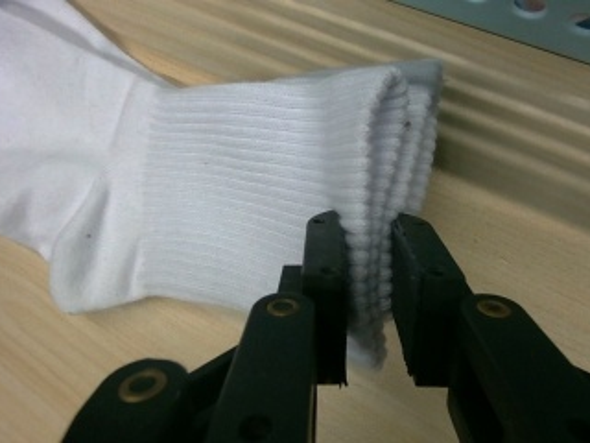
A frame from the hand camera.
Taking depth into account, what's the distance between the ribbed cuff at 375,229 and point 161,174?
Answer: 3.8in.
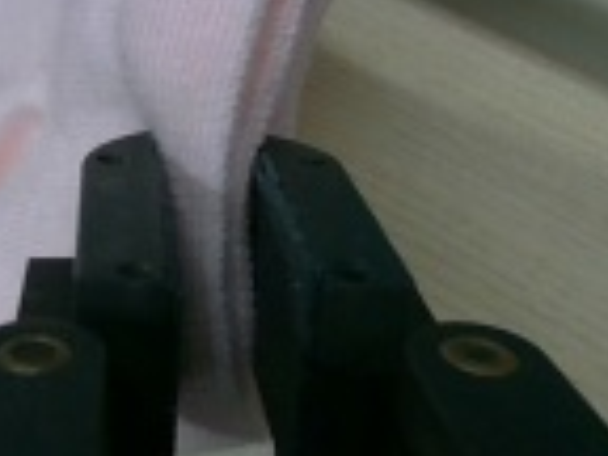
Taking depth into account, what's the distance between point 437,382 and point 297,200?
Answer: 1.0in.
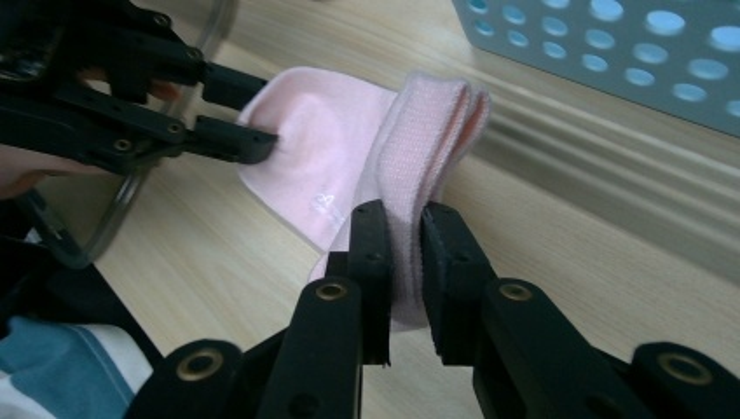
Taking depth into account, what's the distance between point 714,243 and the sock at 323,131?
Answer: 6.5in.
